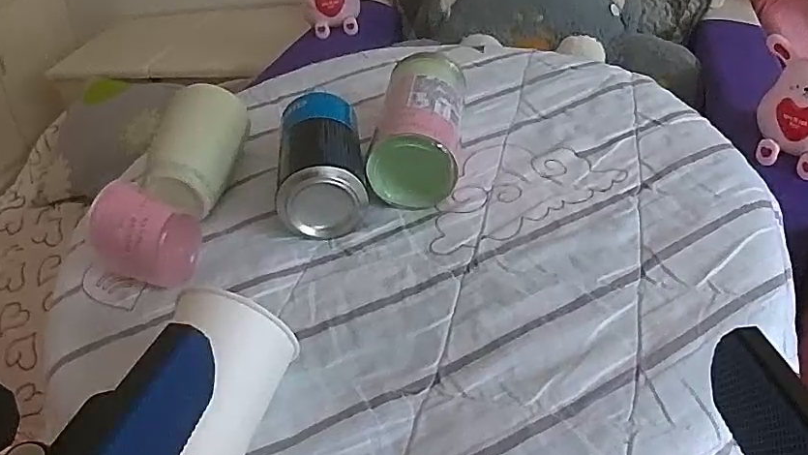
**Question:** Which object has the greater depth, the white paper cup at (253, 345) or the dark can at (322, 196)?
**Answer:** The dark can

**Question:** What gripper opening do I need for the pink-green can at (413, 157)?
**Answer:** Approx. 5.8 centimetres

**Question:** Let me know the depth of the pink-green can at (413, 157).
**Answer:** Approx. 41.6 centimetres

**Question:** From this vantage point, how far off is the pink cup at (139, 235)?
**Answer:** Approx. 35.7 centimetres

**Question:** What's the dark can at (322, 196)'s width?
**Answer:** Approx. 5.9 centimetres

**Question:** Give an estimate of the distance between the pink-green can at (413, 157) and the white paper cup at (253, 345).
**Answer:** Approx. 18.5 centimetres

